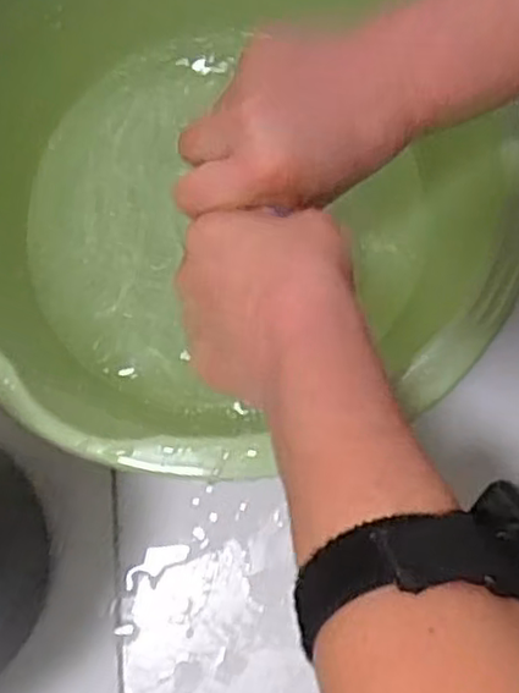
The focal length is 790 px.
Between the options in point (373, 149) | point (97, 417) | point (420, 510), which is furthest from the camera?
point (97, 417)

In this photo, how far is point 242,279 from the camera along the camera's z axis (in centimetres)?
33.4

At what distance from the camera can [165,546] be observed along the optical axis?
565 mm

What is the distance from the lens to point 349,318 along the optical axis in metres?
0.31

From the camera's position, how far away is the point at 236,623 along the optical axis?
0.56m

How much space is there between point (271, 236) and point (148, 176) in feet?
0.97

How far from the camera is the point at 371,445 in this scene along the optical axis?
26.4 cm

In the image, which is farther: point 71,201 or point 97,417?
point 71,201

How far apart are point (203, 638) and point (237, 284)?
317 millimetres

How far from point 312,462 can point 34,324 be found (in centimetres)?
30.1

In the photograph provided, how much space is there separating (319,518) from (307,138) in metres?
0.17

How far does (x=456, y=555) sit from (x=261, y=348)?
4.50 inches

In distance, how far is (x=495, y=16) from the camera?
1.056 feet

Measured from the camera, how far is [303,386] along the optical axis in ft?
0.94

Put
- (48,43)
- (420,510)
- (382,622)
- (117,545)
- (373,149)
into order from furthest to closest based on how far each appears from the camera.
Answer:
(117,545) > (48,43) > (373,149) > (420,510) > (382,622)

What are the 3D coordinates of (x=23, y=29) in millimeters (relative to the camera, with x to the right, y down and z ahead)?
(-150, -202, 490)

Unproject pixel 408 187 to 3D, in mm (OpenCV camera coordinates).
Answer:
(102, -109, 532)

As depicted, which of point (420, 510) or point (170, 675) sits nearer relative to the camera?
point (420, 510)

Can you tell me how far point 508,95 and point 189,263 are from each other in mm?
162

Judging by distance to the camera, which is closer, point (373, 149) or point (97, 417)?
point (373, 149)

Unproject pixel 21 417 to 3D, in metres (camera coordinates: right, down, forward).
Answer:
(-0.126, 0.037, 0.428)

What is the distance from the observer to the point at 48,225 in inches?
22.51

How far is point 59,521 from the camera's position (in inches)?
22.47
